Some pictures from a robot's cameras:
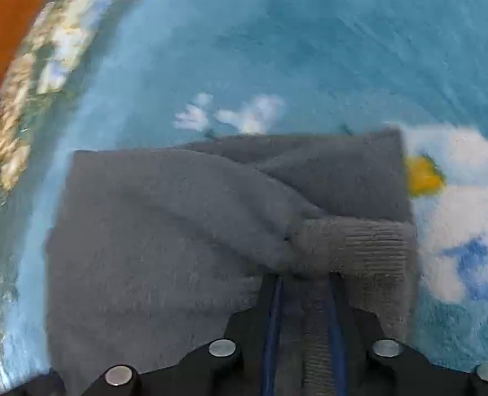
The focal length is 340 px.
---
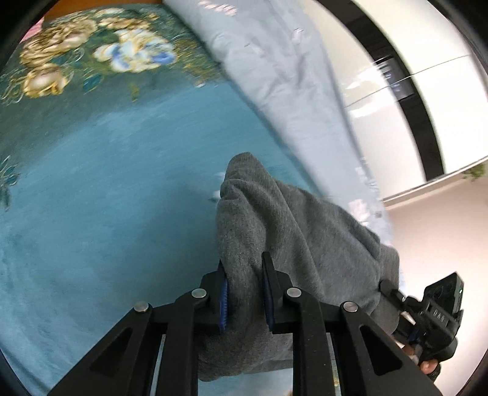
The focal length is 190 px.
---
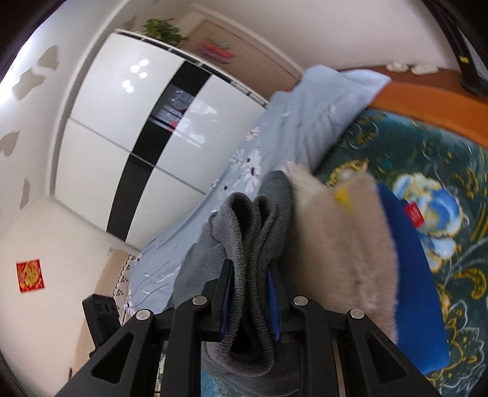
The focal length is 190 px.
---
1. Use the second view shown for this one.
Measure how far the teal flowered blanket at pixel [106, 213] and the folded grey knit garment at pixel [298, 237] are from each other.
8.6 inches
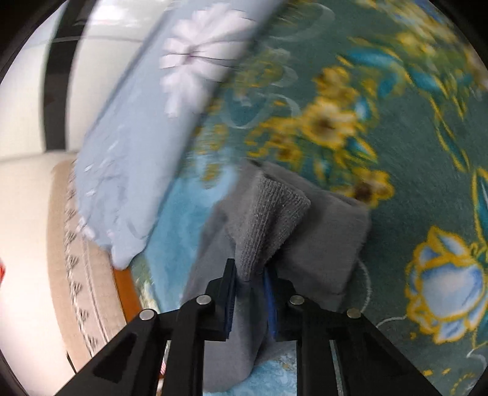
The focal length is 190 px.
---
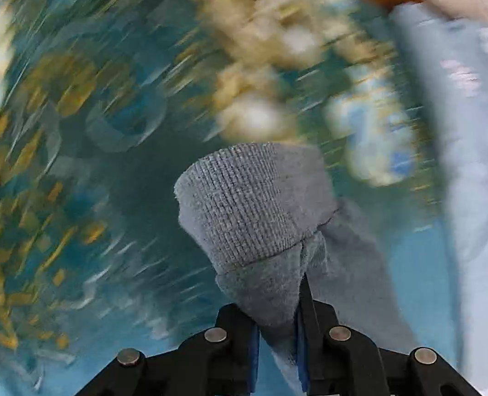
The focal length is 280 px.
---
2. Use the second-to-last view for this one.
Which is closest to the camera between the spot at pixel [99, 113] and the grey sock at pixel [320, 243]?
the grey sock at pixel [320, 243]
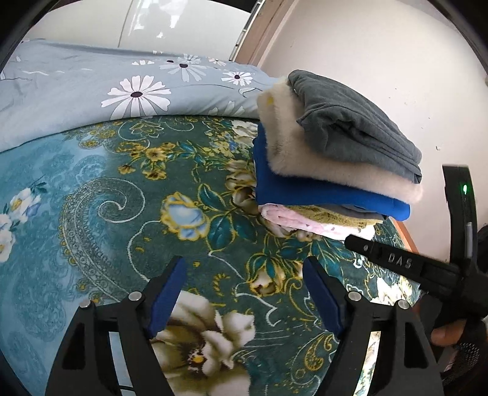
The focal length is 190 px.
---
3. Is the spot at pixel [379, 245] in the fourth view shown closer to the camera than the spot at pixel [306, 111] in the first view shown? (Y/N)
Y
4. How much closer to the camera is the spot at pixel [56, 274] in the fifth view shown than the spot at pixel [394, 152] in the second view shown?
38.7 inches
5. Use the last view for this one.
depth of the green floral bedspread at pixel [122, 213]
9.4 inches
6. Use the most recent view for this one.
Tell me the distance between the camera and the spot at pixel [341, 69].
50.9 inches
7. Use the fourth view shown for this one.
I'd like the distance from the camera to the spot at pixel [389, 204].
3.4 inches
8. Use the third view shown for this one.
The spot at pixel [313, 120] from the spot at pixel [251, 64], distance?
90.3 inches
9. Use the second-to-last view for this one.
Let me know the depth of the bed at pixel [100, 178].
6.9 inches
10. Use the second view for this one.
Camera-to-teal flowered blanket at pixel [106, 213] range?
7.4 inches
